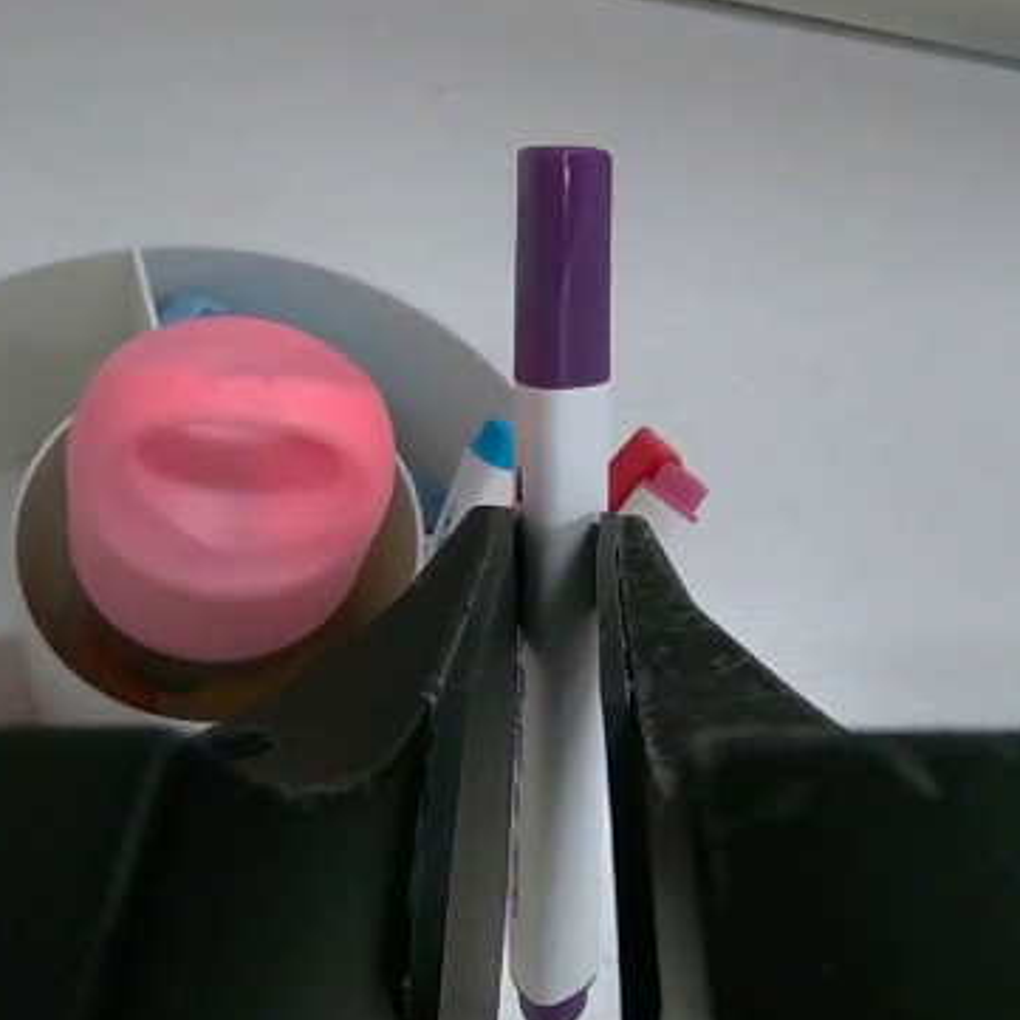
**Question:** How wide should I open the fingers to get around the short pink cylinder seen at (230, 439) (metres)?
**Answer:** My estimate is 0.04 metres.

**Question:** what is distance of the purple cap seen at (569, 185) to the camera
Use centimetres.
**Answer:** 14 centimetres from the camera.

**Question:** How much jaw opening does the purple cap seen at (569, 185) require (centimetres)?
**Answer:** Approximately 1 centimetre.

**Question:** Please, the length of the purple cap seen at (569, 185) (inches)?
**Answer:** It measures roughly 1 inch.

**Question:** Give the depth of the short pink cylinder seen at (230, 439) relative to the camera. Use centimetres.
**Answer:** Around 14 centimetres.

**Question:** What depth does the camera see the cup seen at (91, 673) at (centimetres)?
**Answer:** Maybe 16 centimetres.

